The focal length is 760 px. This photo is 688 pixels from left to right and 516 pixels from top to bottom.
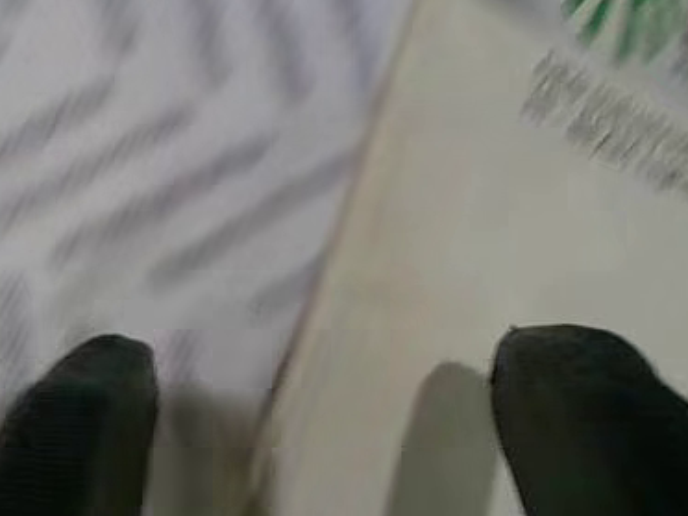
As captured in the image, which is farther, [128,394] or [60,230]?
[60,230]

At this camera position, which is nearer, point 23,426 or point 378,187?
point 23,426

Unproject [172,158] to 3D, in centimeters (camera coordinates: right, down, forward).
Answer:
(-2.6, -1.5, 11.4)

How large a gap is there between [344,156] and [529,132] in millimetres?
34

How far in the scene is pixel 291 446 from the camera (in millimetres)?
115

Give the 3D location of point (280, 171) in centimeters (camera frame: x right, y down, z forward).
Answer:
(-1.0, -1.4, 12.0)

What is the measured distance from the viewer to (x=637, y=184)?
13.8cm

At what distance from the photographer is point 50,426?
0.227 feet

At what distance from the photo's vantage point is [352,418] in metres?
0.119

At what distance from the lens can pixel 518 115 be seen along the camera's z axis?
0.439 ft

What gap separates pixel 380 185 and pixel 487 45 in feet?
0.106

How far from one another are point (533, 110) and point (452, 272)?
0.033 meters

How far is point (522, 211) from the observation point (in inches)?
5.18

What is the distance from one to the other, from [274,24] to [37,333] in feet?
0.199

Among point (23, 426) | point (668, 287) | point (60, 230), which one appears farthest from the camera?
point (668, 287)

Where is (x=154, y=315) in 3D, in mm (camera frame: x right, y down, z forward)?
(-29, 9, 111)

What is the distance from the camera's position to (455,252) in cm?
12.7

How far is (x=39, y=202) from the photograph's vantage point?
0.353 feet

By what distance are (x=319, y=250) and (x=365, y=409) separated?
0.087ft

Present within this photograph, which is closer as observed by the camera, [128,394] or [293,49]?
[128,394]

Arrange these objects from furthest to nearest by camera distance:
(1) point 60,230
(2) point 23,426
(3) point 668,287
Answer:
(3) point 668,287, (1) point 60,230, (2) point 23,426

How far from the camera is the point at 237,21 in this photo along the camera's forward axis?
120 millimetres

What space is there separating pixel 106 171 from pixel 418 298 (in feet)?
0.175
